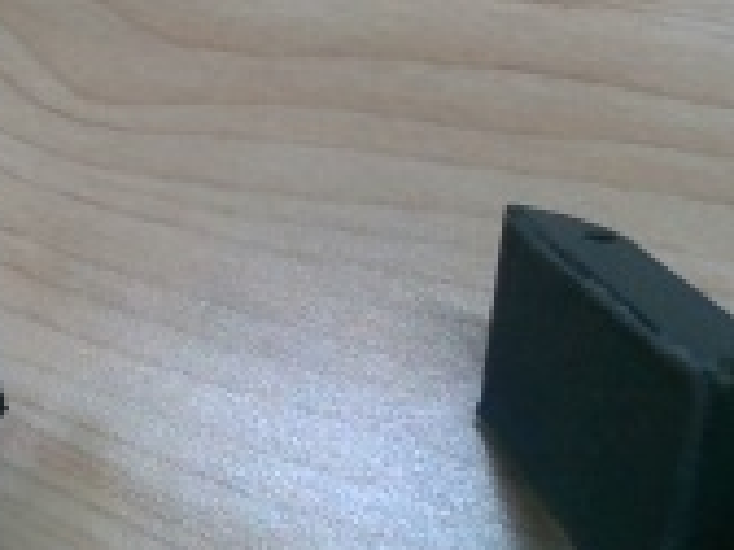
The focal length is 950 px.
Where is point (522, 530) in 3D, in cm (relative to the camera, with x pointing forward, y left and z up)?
(10.8, -1.6, -2.7)

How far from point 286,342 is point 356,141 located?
0.105 feet

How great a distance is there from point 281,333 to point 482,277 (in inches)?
1.01

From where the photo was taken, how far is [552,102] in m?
0.137

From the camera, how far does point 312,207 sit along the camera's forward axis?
5.06 inches

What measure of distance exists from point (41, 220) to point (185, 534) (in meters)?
0.049

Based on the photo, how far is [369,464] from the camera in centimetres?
11.1

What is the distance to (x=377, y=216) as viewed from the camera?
12.8cm

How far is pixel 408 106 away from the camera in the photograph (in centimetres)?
13.7

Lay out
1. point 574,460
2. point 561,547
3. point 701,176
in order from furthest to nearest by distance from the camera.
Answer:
point 701,176 > point 561,547 > point 574,460

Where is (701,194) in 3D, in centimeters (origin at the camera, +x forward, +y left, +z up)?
(12.9, -4.0, 1.0)

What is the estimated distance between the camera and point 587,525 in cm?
8.3

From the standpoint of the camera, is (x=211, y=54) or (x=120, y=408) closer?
(x=120, y=408)

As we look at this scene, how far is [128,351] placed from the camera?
118 millimetres

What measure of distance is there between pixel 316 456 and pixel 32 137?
0.211 ft

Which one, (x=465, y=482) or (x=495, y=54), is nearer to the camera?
(x=465, y=482)

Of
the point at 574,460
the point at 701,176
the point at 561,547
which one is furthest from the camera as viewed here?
the point at 701,176

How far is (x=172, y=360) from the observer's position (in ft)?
0.386

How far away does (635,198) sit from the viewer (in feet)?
0.423

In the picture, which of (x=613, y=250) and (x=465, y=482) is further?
(x=465, y=482)

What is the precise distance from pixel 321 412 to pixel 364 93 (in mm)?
48

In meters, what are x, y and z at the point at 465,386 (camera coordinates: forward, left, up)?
(0.116, -0.011, -0.013)
